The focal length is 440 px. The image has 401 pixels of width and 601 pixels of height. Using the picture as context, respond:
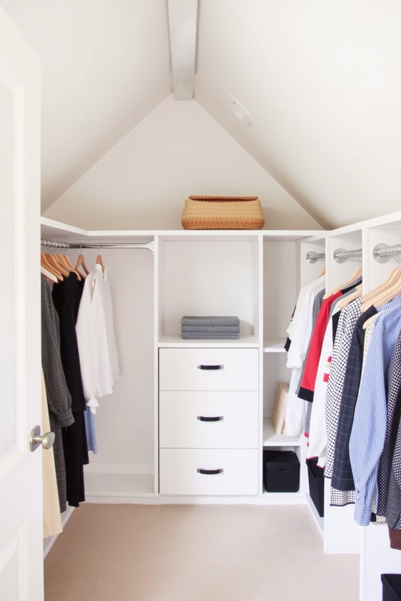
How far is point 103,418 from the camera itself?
300 centimetres

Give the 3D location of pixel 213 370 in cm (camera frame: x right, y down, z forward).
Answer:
(7, 41, 256)

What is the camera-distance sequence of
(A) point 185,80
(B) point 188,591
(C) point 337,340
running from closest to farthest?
(C) point 337,340 < (B) point 188,591 < (A) point 185,80

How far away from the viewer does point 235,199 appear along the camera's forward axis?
2623 millimetres

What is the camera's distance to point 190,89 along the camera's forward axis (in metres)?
2.68

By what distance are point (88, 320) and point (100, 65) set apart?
1178 mm

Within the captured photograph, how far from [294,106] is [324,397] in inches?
46.0

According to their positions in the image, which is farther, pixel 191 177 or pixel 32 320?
pixel 191 177

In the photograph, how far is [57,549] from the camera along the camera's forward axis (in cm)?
222

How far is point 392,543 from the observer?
131cm

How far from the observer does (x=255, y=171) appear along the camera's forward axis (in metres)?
2.93

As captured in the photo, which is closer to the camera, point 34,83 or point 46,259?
point 34,83

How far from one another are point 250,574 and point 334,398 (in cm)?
109

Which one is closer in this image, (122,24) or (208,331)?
(122,24)

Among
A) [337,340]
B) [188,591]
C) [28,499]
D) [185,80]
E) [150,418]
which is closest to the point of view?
[28,499]

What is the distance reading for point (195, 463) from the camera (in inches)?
102

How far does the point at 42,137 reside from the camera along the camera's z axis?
6.10 feet

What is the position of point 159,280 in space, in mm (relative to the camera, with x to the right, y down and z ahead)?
(-248, -122, 2629)

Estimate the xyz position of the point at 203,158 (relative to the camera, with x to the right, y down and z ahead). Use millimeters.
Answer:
(17, -946, 2916)

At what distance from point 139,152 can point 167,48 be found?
0.84 meters

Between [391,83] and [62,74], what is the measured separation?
3.75 feet

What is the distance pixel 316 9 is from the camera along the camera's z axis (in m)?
1.21

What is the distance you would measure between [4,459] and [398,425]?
1.07m
